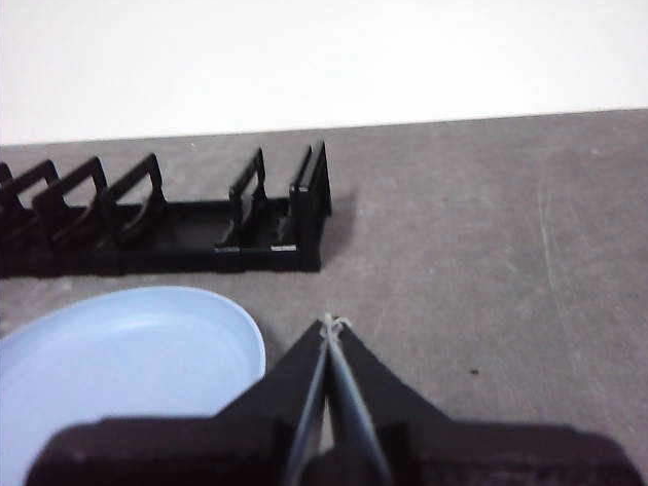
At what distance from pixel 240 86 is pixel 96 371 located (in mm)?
555

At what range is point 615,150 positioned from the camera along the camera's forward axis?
0.565m

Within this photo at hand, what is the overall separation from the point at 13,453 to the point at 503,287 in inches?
13.45

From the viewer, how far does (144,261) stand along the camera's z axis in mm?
424

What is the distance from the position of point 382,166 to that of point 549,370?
36.5cm

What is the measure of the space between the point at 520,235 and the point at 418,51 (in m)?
0.399

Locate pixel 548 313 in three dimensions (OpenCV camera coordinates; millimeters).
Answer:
(160, 50, 328)

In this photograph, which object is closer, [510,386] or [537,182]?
[510,386]

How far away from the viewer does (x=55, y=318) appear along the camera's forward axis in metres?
0.341

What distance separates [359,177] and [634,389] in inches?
14.93

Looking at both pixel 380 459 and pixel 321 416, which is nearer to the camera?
pixel 380 459

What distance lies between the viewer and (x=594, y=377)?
0.906 ft

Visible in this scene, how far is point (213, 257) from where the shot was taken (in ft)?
1.353

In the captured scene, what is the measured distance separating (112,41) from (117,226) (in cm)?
46.5

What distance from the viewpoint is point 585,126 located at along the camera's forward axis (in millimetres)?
646

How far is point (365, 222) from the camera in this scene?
47.4 centimetres

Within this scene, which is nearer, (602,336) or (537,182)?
(602,336)

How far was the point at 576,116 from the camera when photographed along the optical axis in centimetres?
69.2

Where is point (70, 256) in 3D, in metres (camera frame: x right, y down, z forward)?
(-0.231, 0.012, 0.430)

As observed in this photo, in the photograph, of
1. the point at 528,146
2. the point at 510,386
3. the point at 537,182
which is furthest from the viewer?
the point at 528,146

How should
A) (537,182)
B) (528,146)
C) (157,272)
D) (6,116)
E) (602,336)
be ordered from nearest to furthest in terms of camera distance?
(602,336), (157,272), (537,182), (528,146), (6,116)

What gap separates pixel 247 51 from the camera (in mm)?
731

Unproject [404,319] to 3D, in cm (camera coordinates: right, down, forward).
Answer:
(5.9, 5.6, 33.9)
